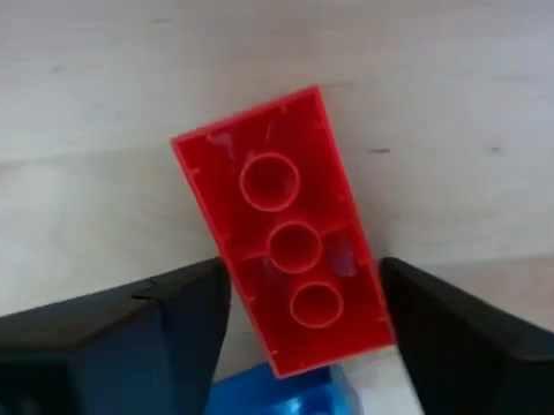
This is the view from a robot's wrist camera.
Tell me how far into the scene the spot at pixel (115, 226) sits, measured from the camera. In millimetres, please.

around 107 millimetres

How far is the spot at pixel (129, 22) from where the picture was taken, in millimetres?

around 91 millimetres

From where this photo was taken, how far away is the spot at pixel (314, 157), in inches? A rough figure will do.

around 3 inches

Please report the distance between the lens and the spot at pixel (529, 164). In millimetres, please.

around 103 millimetres

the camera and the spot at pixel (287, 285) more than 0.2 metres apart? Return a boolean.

false

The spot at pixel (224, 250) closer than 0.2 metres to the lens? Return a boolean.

true

